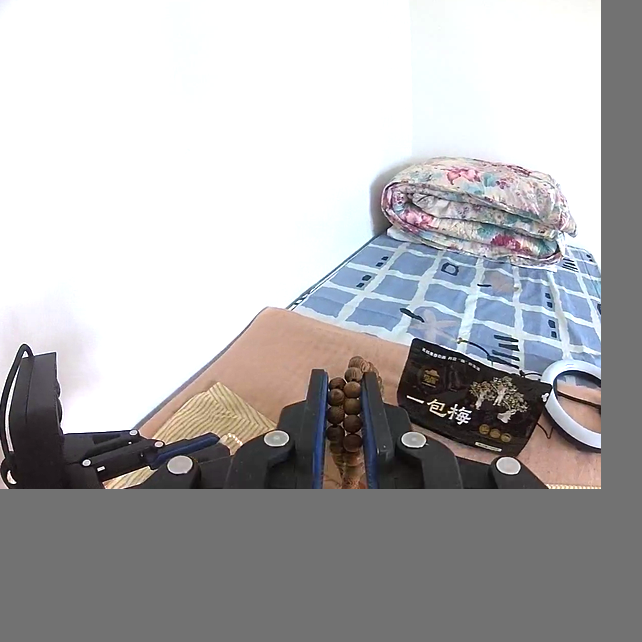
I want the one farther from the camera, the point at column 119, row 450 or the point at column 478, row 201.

Of the point at column 119, row 450 and the point at column 478, row 201, the more remote from the camera is the point at column 478, row 201.

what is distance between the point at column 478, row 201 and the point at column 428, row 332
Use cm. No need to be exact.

The Euclidean distance from the point at column 478, row 201 to the point at column 428, row 332 measures 57 cm.

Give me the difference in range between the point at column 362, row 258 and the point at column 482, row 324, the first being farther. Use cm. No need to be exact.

The depth of the point at column 362, row 258 exceeds that of the point at column 482, row 324 by 41 cm.

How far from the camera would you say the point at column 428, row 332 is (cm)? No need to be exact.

Looking through the camera, the point at column 428, row 332 is about 66 cm away.

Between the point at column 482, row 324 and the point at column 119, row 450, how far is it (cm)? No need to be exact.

From the point at column 119, row 450 to the point at column 482, row 324 it is 79 cm.

